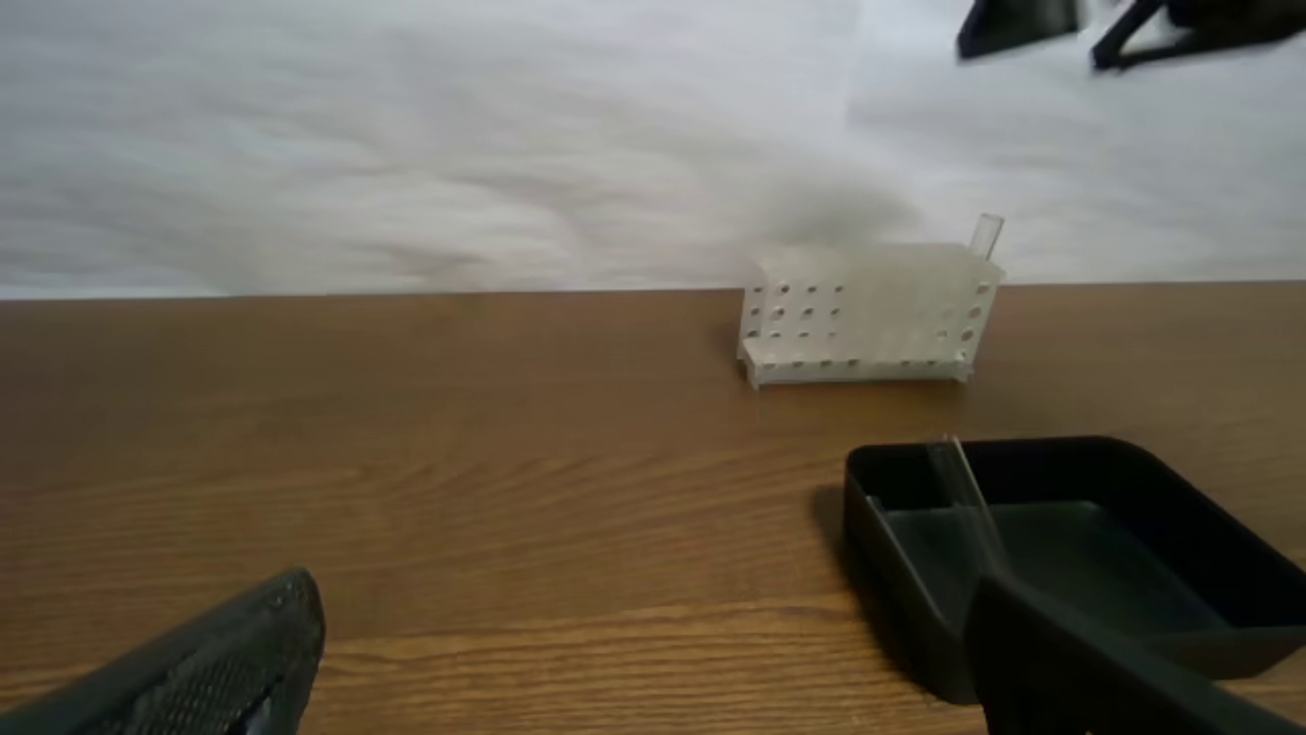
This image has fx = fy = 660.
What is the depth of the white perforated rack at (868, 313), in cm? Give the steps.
Real size ≈ 18.7 cm
Opposite edges: (746, 302), (995, 297)
Apparent size = √((995 - 746)² + (302 - 297)²) = 249 px
Depth = focal length × real size / apparent size = 660 × 18.7 / 249 = 49.6 cm
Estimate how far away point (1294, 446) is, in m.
0.462
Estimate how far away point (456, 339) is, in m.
0.546
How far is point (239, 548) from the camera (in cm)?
33.8
